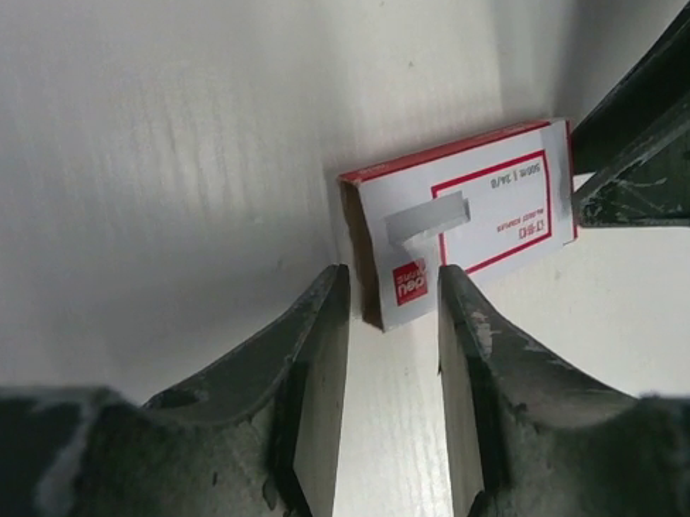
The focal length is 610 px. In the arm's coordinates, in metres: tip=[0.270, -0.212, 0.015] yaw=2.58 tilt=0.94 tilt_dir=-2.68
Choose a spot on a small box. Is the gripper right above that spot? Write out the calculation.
Small box: pixel (463, 205)
Spot straight below the gripper: (392, 277)
Gap right in the image ~ 0.022 m
Gap up in the image ~ 0.016 m
Image right, in the arm's axes = (cos(yaw), sin(yaw)) = (cos(2.58), sin(2.58)) = (-0.846, 0.533)
Image up, in the arm's axes = (-sin(yaw), cos(yaw)) = (-0.533, -0.846)
Move = gap right * image right + gap up * image up = 0.022 * (-0.846, 0.533) + 0.016 * (-0.533, -0.846) = (-0.027, -0.002) m
Target = tip + move = (0.270, -0.212) + (-0.027, -0.002) = (0.243, -0.214) m
Distance to move = sqrt((-0.027)**2 + (-0.002)**2) = 0.027 m
Lined up (within 0.02 m)? 0.027 >= 0.02, so no
